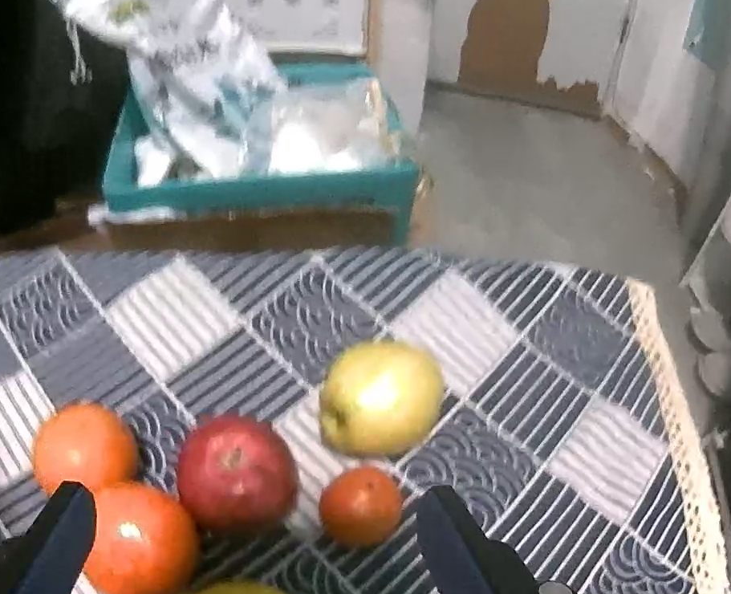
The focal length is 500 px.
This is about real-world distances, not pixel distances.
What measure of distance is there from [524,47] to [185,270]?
1569 millimetres

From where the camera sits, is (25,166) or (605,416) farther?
(25,166)

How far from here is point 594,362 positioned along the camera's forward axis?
1.182 ft

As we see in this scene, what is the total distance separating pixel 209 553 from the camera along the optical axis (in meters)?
0.247

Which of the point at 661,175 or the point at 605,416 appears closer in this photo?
the point at 605,416

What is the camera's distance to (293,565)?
9.89 inches

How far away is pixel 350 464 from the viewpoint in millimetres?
300

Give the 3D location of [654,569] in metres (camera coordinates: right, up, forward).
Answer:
(0.203, -0.164, 0.251)

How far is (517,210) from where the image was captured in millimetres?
1163

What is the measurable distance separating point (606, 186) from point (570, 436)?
1.233 metres

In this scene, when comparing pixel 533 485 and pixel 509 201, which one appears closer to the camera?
pixel 533 485

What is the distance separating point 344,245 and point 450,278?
0.233m

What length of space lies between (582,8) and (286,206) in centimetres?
148.6

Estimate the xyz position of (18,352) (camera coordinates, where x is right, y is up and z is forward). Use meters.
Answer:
(-0.254, -0.036, 0.301)

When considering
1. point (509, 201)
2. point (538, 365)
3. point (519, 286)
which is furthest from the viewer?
point (509, 201)

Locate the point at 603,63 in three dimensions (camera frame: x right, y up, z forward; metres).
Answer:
(0.897, 0.850, 1.504)

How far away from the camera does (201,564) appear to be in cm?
24.1

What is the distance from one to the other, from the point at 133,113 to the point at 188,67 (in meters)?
0.133

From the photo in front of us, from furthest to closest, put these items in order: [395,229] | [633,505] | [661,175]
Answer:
1. [661,175]
2. [395,229]
3. [633,505]

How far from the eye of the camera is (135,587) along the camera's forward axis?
0.189 m

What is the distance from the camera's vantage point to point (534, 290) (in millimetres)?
391

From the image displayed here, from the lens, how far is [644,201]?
1.315m

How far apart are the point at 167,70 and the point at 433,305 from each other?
38.7cm
